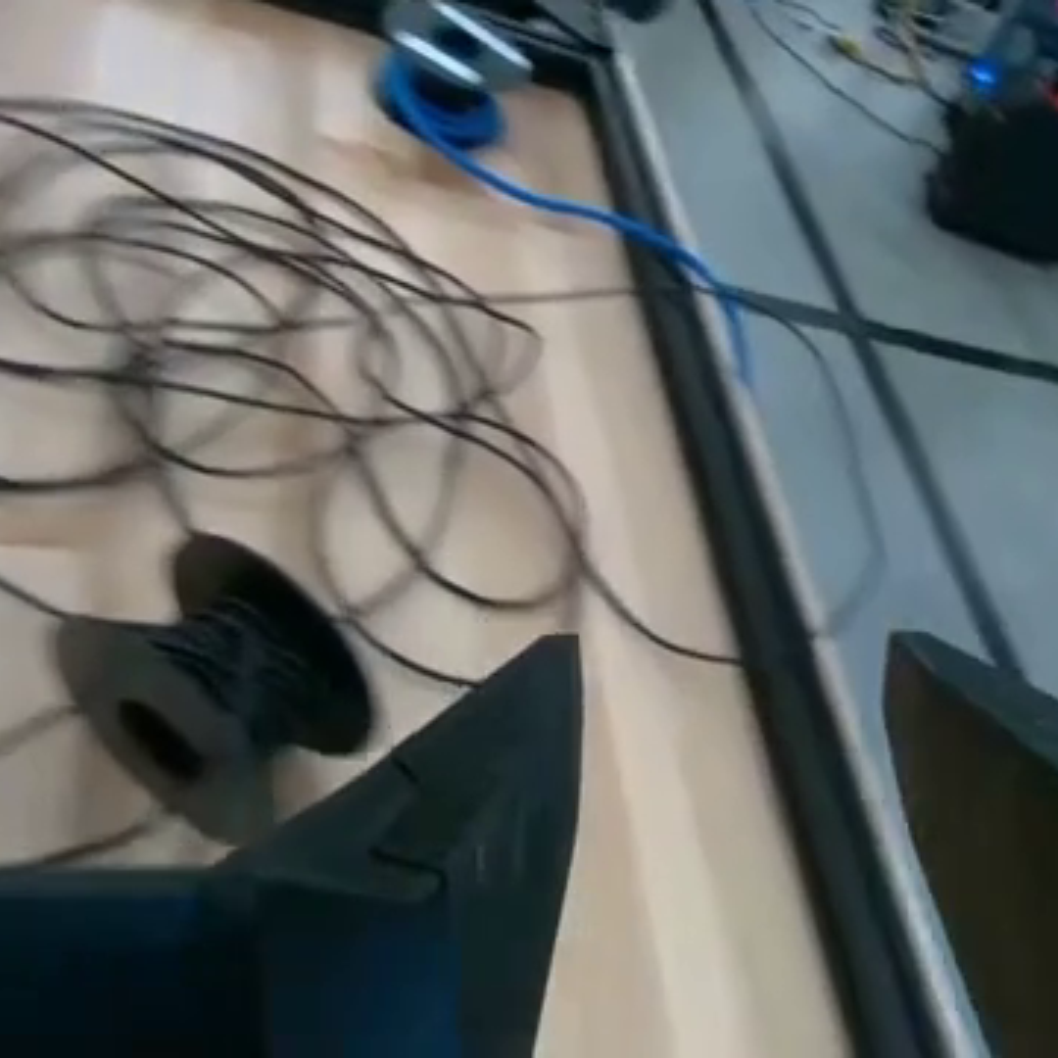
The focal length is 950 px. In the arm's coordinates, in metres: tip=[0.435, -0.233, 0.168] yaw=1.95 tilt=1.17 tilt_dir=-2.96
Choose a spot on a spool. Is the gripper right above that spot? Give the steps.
Spool: at (227, 686)
Spot straight below the gripper: (390, 1054)
Gap right in the image ≈ -0.058 m
Gap up in the image ≈ 0.053 m
Image right, in the arm's axes = (cos(yaw), sin(yaw)) = (cos(1.95), sin(1.95)) = (-0.370, 0.929)
Image up, in the arm's axes = (-sin(yaw), cos(yaw)) = (-0.929, -0.370)
Move = gap right × image right + gap up × image up = -0.058 × (-0.370, 0.929) + 0.053 × (-0.929, -0.370) = (-0.028, -0.073) m
Goal = tip + move = (0.435, -0.233) + (-0.028, -0.073) = (0.407, -0.306) m
Distance to move = √((-0.028)² + (-0.073)²) = 0.078 m
Lined up (within 0.02 m)? 0.078 ≥ 0.02, so no
